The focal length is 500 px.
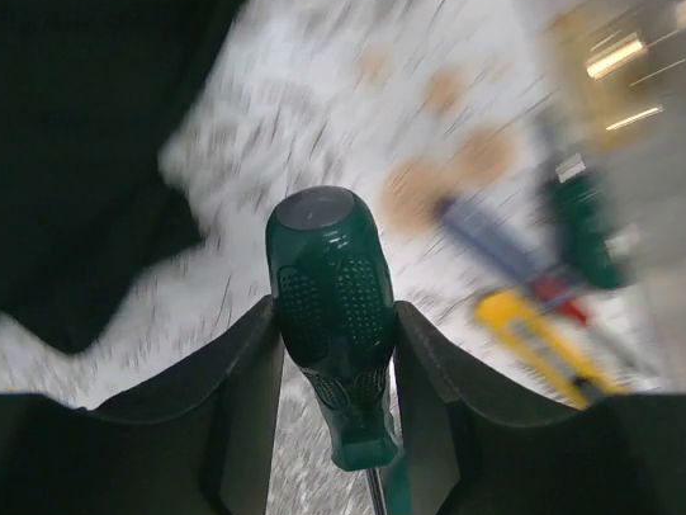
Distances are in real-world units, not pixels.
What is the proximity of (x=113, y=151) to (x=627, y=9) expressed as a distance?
282 mm

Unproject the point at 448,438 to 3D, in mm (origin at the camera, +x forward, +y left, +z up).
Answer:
(70, -15, -25)

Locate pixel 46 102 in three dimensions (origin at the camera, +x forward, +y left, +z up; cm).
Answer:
(21.7, 13.1, 6.9)

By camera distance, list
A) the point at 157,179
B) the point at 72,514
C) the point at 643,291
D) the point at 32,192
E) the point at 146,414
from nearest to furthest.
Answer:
the point at 72,514, the point at 146,414, the point at 32,192, the point at 157,179, the point at 643,291

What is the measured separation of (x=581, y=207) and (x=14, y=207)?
0.279 meters

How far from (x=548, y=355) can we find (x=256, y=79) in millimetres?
228

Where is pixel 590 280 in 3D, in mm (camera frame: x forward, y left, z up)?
(265, -132, -12)

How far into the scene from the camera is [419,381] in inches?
3.81

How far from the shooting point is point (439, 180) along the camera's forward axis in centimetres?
27.4

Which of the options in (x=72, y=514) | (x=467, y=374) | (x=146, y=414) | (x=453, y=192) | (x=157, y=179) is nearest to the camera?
(x=72, y=514)

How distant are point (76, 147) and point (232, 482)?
19.5cm

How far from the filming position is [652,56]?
27.8cm

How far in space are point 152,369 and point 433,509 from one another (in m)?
0.224

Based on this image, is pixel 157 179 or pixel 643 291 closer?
pixel 157 179

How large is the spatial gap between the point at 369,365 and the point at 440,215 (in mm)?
160

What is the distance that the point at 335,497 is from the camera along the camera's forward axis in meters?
0.298

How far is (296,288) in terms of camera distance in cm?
12.6

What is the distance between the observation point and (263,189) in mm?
263

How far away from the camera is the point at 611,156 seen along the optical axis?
0.284m

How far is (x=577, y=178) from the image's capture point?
0.282 metres

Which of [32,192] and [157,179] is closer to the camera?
[32,192]

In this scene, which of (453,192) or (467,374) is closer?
(467,374)

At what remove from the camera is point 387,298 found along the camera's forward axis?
133 mm
